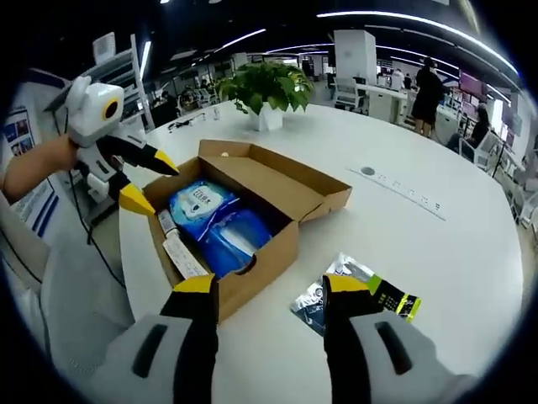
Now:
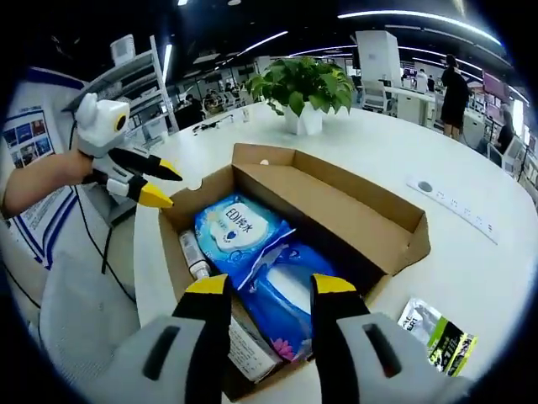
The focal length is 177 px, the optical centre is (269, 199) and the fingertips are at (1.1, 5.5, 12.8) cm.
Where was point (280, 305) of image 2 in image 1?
[226, 248]
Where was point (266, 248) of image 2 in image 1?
[217, 211]
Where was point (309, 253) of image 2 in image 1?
[248, 214]
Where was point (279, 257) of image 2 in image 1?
[229, 220]
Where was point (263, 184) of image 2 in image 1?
[221, 171]
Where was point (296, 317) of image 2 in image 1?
[235, 255]
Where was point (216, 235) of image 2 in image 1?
[185, 209]
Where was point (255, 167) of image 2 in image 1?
[217, 158]
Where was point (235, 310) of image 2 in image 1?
[196, 257]
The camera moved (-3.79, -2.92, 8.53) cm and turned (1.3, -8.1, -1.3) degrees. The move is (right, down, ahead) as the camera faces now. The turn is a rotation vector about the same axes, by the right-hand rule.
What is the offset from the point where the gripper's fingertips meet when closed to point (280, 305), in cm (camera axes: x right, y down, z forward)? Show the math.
Same point in image 1: (226, 248)
Lens distortion: too large to triangulate
Depth ≈ 14.4 cm
Right of the camera ≈ 1.0 cm
Down from the camera ≈ 9.9 cm
Offset = (right, down, depth) - fingertips = (1.0, 9.9, 14.4) - (1.1, 5.5, 12.8) = (-0.1, 4.4, 1.6) cm
Would the fingertips close on that exact spot? no
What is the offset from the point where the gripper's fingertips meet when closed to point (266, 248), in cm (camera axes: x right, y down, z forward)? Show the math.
Same point in image 1: (217, 211)
Lens distortion: small
With the camera's turn undone = (217, 211) rotated by (-1.3, 8.1, 1.3) degrees = (243, 214)
Shift in y = 214 - 248 = -34 px
Pixels from centre = 214 - 199 = 15 px
Depth = (focal length * move down - pixels from centre * move ahead) / shift = (177 * (-2.92) - 15 * 8.53) / (-34) = (-516.84 - 127.95) / (-34) = -644.79 / (-34) = 19.0 cm
Right of the camera ≈ -0.4 cm
Down from the camera ≈ 5.4 cm
Offset = (right, down, depth) - fingertips = (-0.4, 5.4, 19.0) - (1.1, 5.5, 12.8) = (-1.5, -0.1, 6.2) cm
Would the fingertips close on that exact spot? no
